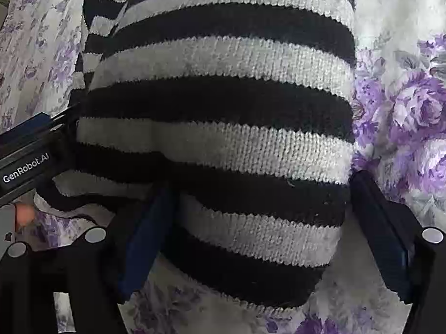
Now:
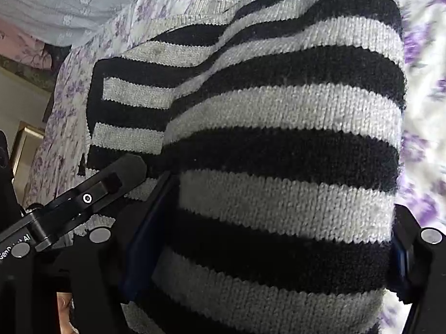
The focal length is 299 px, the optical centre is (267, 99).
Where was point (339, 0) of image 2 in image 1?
moved
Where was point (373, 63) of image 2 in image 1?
moved
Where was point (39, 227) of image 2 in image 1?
moved
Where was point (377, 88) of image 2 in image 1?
moved
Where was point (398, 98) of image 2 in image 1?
moved
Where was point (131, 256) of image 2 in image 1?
on the gripper
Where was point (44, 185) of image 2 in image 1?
out of view
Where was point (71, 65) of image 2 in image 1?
out of view
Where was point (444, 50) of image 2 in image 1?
out of view
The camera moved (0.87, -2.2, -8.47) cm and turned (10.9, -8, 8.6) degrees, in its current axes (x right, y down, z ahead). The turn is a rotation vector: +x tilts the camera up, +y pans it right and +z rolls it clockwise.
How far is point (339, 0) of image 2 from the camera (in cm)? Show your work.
Same point in image 1: it moved, so can't triangulate
Estimated depth ~ 9.7 cm
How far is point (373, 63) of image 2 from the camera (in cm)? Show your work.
Same point in image 1: it moved, so can't triangulate
Estimated depth ~ 8.4 cm
